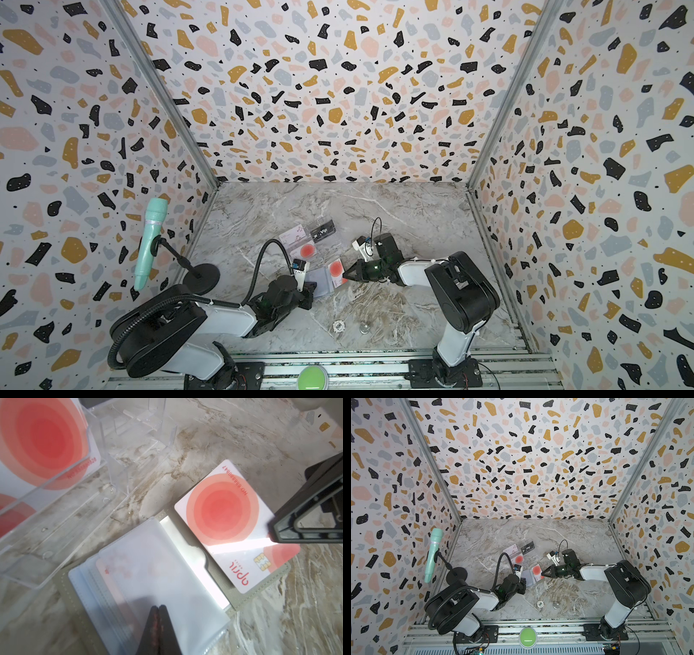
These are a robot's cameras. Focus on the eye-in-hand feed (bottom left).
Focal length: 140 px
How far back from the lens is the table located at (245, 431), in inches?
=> 12.1 in
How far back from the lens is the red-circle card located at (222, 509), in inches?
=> 4.6 in
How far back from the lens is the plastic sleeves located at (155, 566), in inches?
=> 4.2 in
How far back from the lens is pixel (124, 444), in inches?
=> 6.7 in
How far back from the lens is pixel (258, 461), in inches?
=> 10.7 in
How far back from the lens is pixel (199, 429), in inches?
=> 9.8 in
